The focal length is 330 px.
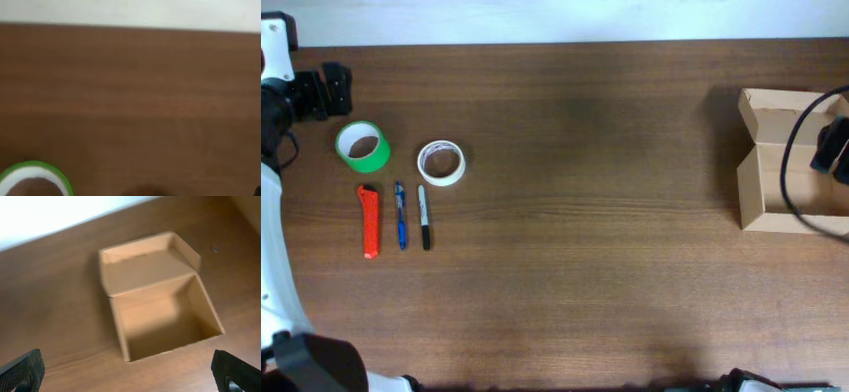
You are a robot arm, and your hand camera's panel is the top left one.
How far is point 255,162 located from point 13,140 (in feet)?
1.025

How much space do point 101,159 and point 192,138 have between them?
0.408 ft

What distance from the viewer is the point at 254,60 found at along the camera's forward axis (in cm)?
52.9

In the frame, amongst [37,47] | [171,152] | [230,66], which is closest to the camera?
[171,152]

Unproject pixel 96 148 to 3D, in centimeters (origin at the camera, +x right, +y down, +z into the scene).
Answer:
(-4.4, 6.4, 42.0)

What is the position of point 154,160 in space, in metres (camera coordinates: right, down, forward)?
(0.029, 0.079, 0.427)

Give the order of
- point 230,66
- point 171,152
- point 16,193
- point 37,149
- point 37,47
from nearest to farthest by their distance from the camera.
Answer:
point 16,193, point 37,149, point 171,152, point 37,47, point 230,66

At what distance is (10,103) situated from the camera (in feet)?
1.393

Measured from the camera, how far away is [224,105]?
0.484 metres

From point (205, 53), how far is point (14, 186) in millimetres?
334

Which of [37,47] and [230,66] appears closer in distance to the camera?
[37,47]

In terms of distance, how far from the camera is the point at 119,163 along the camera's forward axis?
0.417m

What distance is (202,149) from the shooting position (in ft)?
1.466

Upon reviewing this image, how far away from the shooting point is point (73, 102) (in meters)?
0.442

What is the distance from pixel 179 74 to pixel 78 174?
206mm

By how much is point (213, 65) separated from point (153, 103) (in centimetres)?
11.8

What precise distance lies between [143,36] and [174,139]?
16.9cm

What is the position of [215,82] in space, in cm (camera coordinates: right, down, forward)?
(12.2, -2.3, 49.8)

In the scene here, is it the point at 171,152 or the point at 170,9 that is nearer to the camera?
the point at 171,152

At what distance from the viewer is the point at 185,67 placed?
0.501m

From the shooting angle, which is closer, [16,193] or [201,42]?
[16,193]

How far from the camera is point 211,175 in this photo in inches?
17.07

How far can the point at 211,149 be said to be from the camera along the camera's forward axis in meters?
0.449
